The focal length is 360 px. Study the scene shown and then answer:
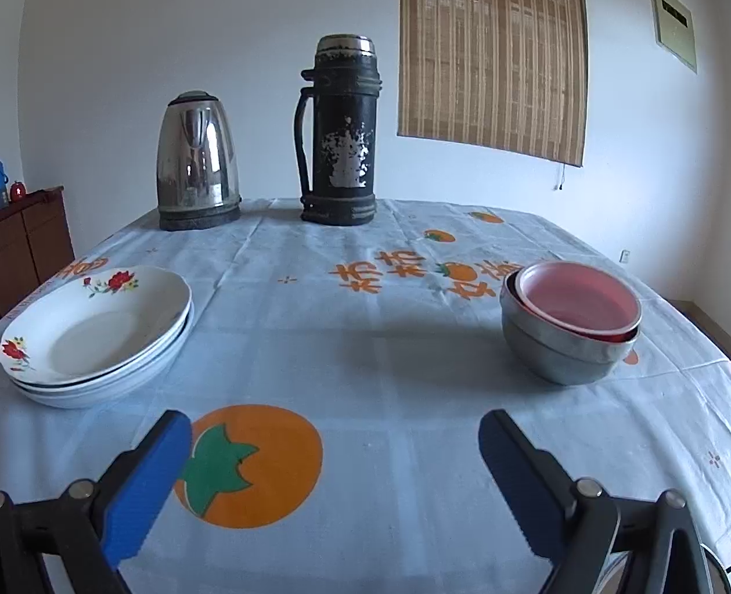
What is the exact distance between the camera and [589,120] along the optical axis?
5.531 ft

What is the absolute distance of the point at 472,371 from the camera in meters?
0.266

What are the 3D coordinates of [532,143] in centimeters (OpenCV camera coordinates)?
(98.8, -89.7, 177.1)

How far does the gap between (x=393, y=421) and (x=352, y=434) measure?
1.14 inches

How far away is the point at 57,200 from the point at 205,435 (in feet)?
8.130

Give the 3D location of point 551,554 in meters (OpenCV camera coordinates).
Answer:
(0.045, 0.059, 0.058)

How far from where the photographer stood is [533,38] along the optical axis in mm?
1479

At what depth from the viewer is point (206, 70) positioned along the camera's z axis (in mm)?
1471

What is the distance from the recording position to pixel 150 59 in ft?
4.527

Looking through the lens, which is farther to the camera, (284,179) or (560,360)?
(284,179)

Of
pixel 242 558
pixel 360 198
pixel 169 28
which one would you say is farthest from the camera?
pixel 169 28

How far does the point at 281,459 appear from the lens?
181 mm

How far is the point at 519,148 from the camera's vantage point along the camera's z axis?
179.0cm

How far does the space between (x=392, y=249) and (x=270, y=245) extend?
173mm

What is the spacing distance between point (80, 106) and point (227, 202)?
1989mm

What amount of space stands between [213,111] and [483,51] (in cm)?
172.7

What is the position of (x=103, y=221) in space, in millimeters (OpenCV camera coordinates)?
(-1671, -515, 1801)

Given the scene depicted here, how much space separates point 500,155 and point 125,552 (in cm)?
211.9

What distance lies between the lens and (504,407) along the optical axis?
0.232 metres

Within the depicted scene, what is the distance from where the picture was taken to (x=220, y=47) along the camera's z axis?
141.7 centimetres

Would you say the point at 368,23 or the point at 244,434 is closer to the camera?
the point at 244,434

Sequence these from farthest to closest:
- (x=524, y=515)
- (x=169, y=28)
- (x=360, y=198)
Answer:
1. (x=169, y=28)
2. (x=360, y=198)
3. (x=524, y=515)

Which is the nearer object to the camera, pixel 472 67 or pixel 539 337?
pixel 539 337
